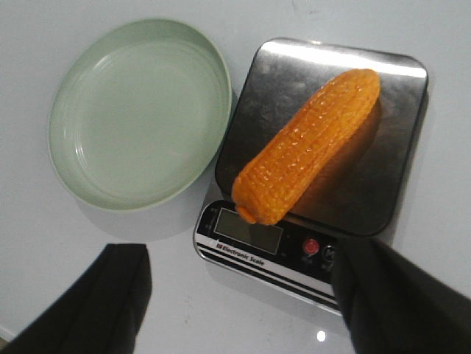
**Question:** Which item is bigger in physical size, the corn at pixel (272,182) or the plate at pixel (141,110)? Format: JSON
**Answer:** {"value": "plate"}

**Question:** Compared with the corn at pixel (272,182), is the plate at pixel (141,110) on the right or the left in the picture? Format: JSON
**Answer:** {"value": "left"}

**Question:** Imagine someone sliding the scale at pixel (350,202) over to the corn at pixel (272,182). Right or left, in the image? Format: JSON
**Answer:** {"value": "left"}

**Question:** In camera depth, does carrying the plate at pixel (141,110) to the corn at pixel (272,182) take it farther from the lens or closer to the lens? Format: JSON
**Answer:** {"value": "closer"}

